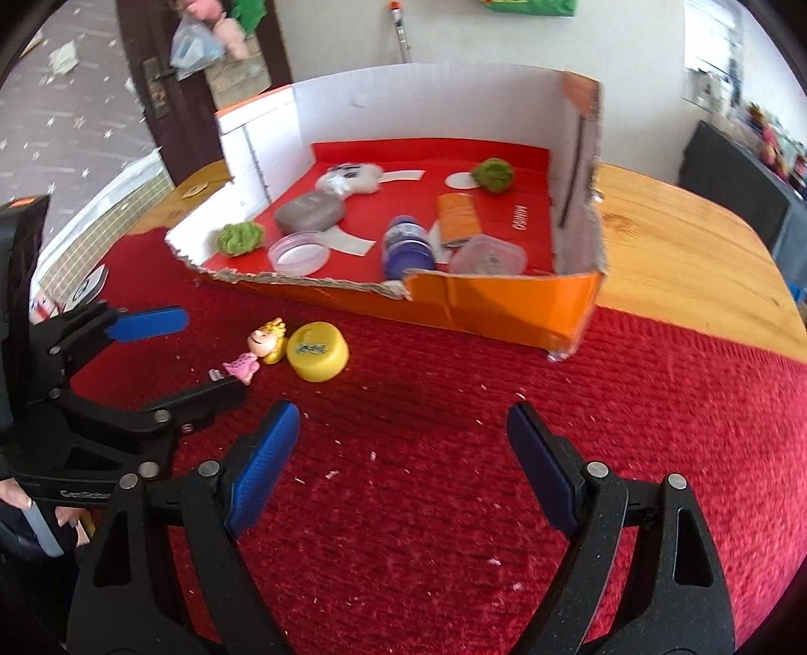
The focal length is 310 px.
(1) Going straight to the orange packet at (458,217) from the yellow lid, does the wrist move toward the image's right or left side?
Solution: right
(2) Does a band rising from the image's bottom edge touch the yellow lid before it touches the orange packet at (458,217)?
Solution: yes
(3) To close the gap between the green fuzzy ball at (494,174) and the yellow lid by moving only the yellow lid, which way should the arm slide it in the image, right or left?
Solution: right
